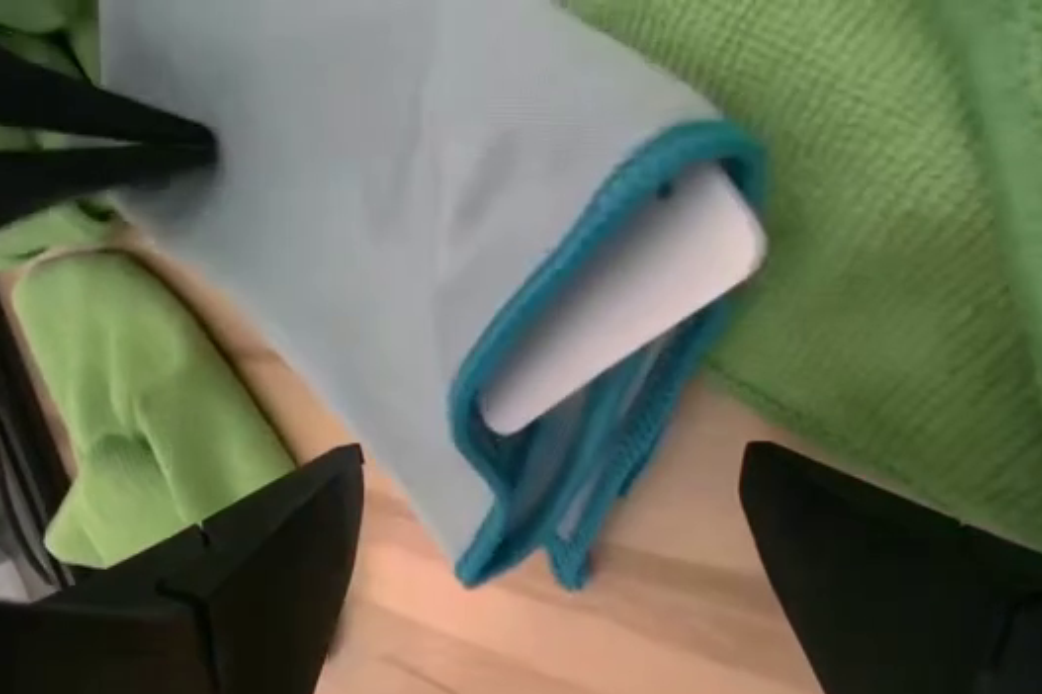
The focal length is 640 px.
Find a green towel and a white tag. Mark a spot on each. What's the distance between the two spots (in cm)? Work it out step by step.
Green towel: at (924, 343), depth: about 9.0 cm
White tag: at (691, 248), depth: about 8.6 cm
Difference across the image: about 3.7 cm
Depth difference = 9.0 - 8.6 = 0.4 cm
Straight-line distance = sqrt(difference across the image^2 + depth difference^2) = sqrt(3.7^2 + 0.4^2) = 3.7 cm
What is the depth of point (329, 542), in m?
0.089
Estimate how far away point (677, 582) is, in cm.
13.8
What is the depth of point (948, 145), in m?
0.082
